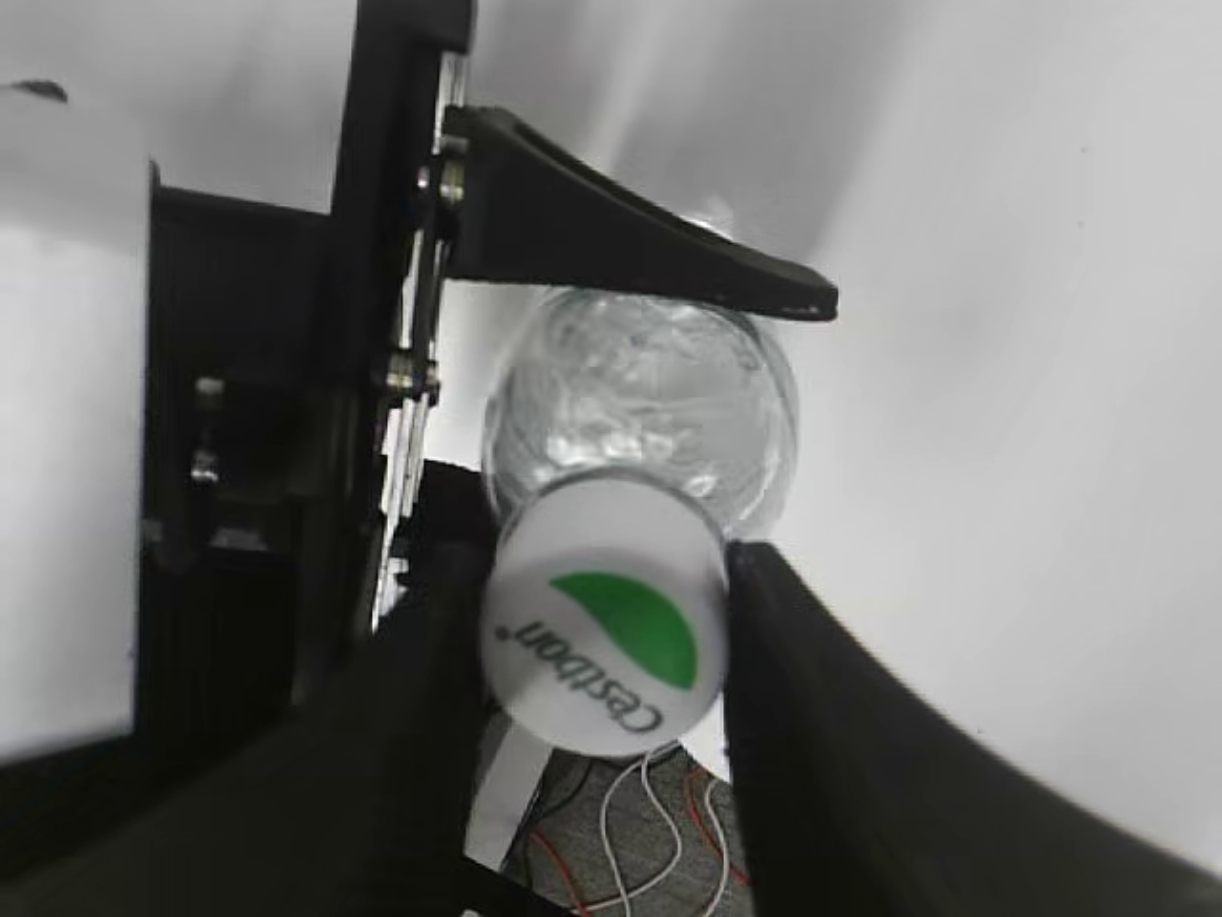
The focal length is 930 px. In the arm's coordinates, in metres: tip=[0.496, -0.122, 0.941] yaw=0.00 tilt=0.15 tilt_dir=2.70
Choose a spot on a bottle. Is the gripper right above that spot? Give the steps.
Bottle: pixel (642, 430)
Spot straight below the gripper: (606, 620)
Error right in the picture ≈ 0.001 m
Error up in the picture ≈ 0.008 m
Picture right, in the arm's axes = (cos(yaw), sin(yaw)) = (cos(0.00), sin(0.00)) = (1.000, 0.000)
Picture up, in the arm's axes = (-sin(yaw), cos(yaw)) = (0.000, 1.000)
Move = error right * picture right + error up * picture up = 0.001 * (1.000, 0.000) + 0.008 * (0.000, 1.000) = (0.001, 0.008) m
Goal = tip + move = (0.496, -0.122) + (0.001, 0.008) = (0.497, -0.114) m
Length of the move = sqrt(0.001^2 + 0.008^2) = 0.008 m
Lined up (within 0.02 m)? 0.008 < 0.02, so yes
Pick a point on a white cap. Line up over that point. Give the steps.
White cap: pixel (604, 602)
Spot straight below the gripper: (606, 620)
Error right in the picture ≈ 0.001 m
Error up in the picture ≈ 0.010 m
Picture right, in the arm's axes = (cos(yaw), sin(yaw)) = (cos(0.00), sin(0.00)) = (1.000, 0.000)
Picture up, in the arm's axes = (-sin(yaw), cos(yaw)) = (0.000, 1.000)
Move = error right * picture right + error up * picture up = 0.001 * (1.000, 0.000) + 0.010 * (0.000, 1.000) = (0.001, 0.010) m
Goal = tip + move = (0.496, -0.122) + (0.001, 0.010) = (0.497, -0.112) m
Length of the move = sqrt(0.001^2 + 0.010^2) = 0.010 m
Lined up before moving (within 0.02 m)? 0.010 < 0.02, so yes
